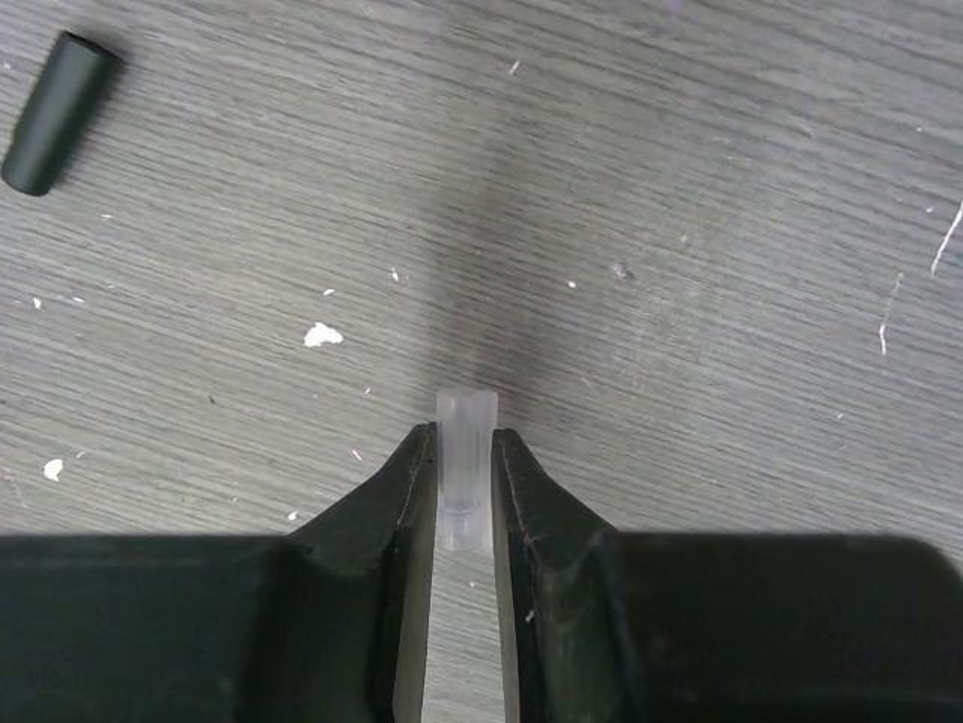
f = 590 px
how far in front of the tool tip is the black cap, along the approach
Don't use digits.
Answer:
two inches
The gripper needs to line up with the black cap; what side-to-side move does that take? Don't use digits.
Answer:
left by four inches
